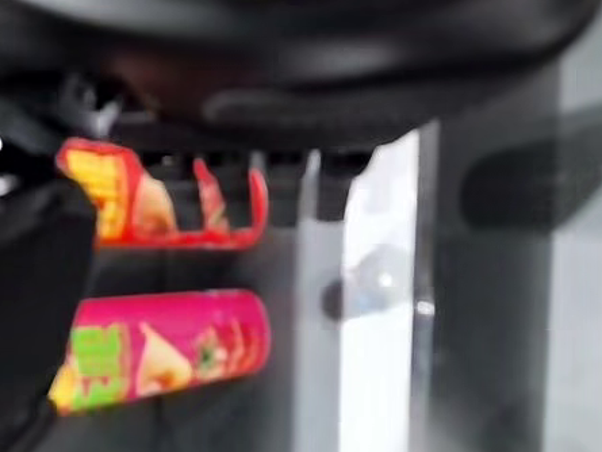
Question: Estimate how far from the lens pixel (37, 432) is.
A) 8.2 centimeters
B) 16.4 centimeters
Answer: A

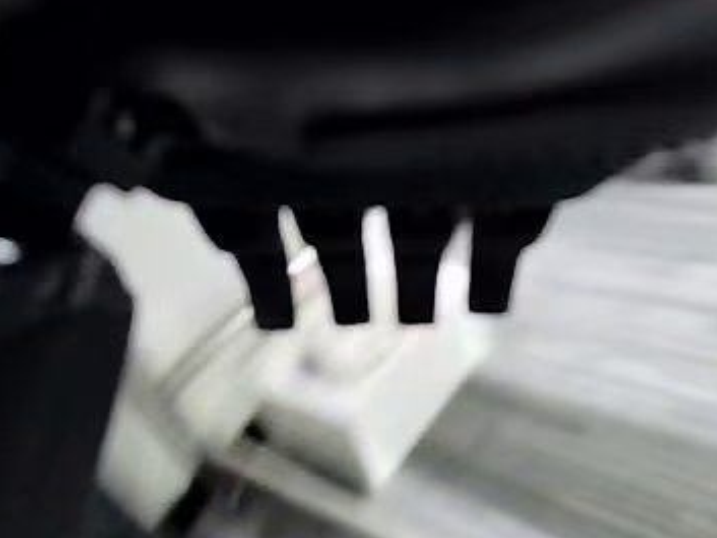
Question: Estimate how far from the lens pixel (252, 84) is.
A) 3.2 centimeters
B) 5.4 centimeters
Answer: B

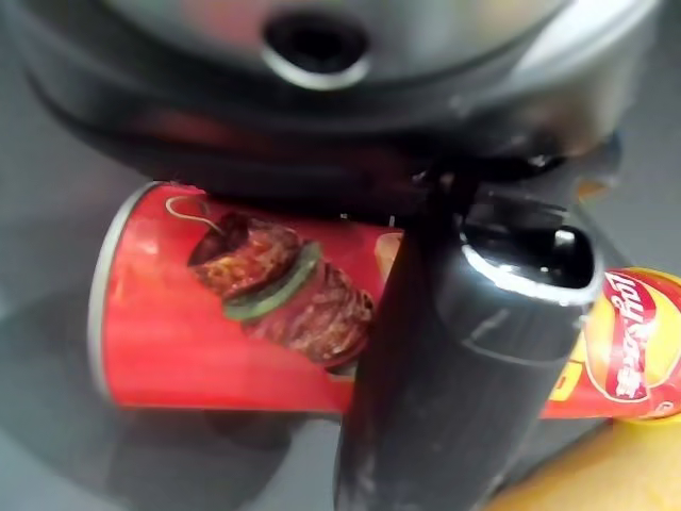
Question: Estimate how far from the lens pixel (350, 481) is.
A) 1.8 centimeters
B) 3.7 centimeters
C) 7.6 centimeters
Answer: C

